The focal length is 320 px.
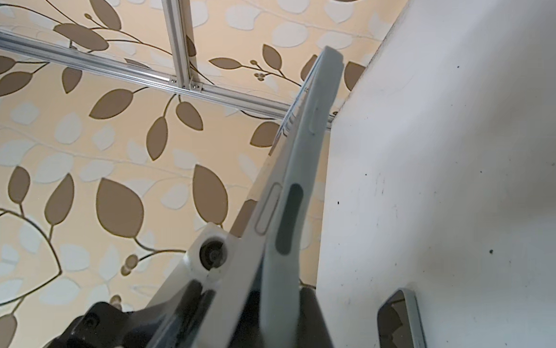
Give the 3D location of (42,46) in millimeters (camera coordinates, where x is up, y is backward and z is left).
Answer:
(326, -836, 641)

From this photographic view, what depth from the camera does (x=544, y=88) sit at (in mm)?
218

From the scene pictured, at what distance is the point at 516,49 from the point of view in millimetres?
248

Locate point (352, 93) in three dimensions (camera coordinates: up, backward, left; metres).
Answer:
(0.172, -0.706, -0.171)

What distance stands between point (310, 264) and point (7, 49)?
3.183ft

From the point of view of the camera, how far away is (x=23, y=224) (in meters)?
0.735

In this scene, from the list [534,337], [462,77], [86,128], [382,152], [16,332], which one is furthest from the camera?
[86,128]

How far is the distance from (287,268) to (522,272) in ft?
0.696

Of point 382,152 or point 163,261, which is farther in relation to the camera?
point 163,261

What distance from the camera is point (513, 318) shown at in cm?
22.6

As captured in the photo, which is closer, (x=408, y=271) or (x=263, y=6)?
(x=408, y=271)

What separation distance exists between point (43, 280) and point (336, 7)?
79.3cm

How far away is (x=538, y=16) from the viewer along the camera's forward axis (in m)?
0.230

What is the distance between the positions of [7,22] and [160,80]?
0.399m

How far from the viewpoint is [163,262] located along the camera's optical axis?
0.759 m

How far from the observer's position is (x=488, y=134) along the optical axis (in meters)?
0.269

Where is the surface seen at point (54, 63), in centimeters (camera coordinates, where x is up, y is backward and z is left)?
(28.9, -85.7, 61.9)

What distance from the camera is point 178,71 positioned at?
0.781 m

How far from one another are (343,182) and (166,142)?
473mm

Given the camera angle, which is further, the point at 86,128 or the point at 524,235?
the point at 86,128

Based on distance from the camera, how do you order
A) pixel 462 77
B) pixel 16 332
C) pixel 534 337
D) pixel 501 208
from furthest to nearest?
1. pixel 16 332
2. pixel 462 77
3. pixel 501 208
4. pixel 534 337

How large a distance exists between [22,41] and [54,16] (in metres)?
0.182

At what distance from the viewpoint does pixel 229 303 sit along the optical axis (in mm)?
86
